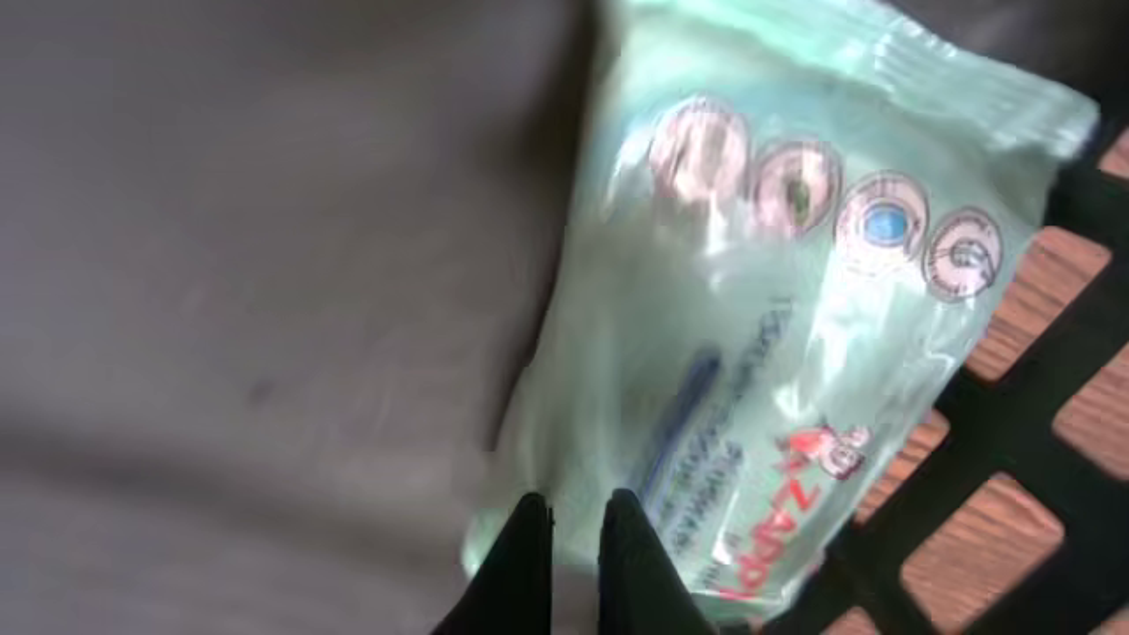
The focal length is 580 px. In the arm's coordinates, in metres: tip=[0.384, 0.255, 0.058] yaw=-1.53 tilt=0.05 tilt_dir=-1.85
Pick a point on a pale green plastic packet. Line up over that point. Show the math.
Pale green plastic packet: pixel (824, 156)
Spot straight below the gripper: (552, 335)
Gap right in the image ~ 0.064 m
Gap up in the image ~ 0.047 m
Image right, in the arm's axes = (cos(yaw), sin(yaw)) = (cos(-1.53), sin(-1.53)) = (0.041, -0.999)
Image up, in the arm's axes = (-sin(yaw), cos(yaw)) = (0.999, 0.041)
Move = gap right * image right + gap up * image up = 0.064 * (0.041, -0.999) + 0.047 * (0.999, 0.041) = (0.050, -0.062) m
New position = tip + move = (0.384, 0.255) + (0.050, -0.062) = (0.434, 0.193) m
Distance to move = sqrt(0.050**2 + (-0.062)**2) = 0.080 m
Lined up to begin with (within 0.02 m)? 0.080 >= 0.02, so no
